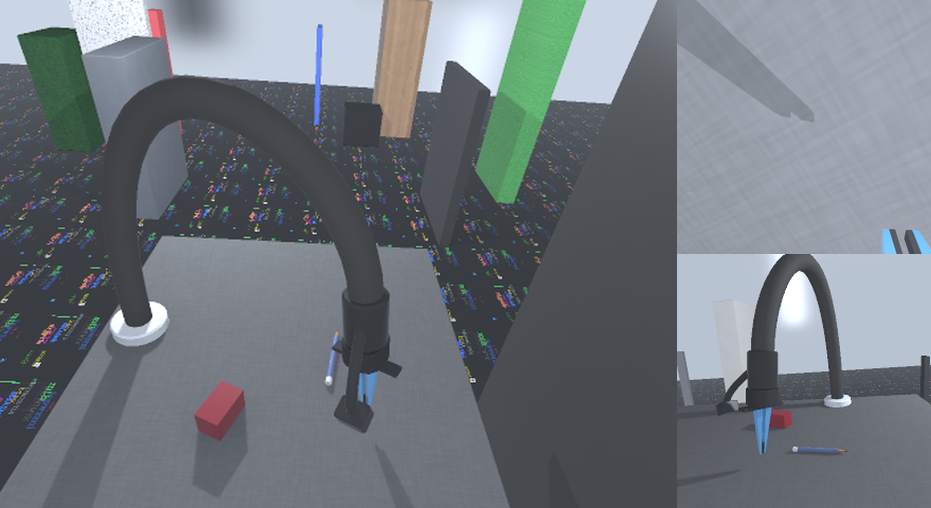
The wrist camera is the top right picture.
Give me the range from the camera to point column 721, row 99.
A: 114 mm
B: 70 mm
A
Quick one: depth of point column 736, row 143?
A: 198 mm
B: 121 mm
B
Find the depth of point column 833, row 154.
A: 163 mm
B: 113 mm
B
Checking: how far is point column 917, row 2 from my camera right now?
A: 22 mm
B: 87 mm
C: 44 mm
D: 11 mm
B
If I'm looking through this camera, how far away is point column 860, row 115?
A: 219 mm
B: 104 mm
C: 50 mm
D: 458 mm
B
Tell me the distance between the camera and point column 778, row 224.
A: 133 mm
B: 424 mm
C: 196 mm
D: 288 mm
A
